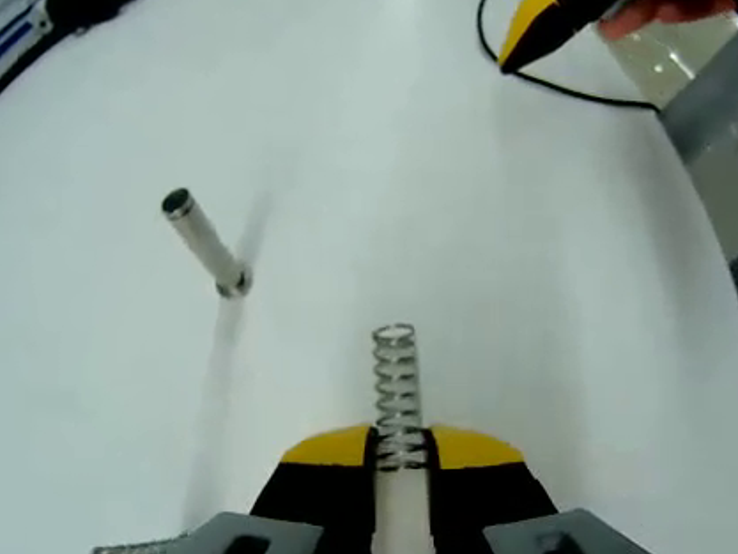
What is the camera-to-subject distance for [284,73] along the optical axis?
243mm

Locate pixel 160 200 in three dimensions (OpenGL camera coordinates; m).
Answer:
(-0.121, 0.041, -0.189)

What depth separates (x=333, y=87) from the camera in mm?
228

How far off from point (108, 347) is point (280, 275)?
0.312 ft

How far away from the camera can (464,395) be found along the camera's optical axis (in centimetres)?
13.1

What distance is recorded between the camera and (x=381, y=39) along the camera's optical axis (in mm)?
261

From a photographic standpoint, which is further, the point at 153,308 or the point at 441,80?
the point at 441,80

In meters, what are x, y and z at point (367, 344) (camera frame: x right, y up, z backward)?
(-0.001, -0.026, -0.144)

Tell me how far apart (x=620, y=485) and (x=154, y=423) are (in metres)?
0.188

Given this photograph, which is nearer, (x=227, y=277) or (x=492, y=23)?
(x=227, y=277)

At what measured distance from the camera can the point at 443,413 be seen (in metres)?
0.129

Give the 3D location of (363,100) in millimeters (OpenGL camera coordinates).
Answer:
(-4, 111, -218)

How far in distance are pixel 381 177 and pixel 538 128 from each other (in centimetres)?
10.6

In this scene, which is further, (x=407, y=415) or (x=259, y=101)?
(x=259, y=101)

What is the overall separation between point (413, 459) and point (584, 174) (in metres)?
0.172

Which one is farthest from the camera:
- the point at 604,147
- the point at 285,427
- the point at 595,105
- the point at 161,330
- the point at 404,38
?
the point at 404,38

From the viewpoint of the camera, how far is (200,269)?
0.539ft

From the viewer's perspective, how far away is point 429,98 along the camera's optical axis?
21.6cm

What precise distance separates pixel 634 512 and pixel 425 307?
0.415ft

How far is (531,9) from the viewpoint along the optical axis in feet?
0.432

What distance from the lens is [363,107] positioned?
214 millimetres

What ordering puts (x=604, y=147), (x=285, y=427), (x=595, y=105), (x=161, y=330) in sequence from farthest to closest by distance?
(x=595, y=105)
(x=604, y=147)
(x=161, y=330)
(x=285, y=427)

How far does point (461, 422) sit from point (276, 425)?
0.067 m
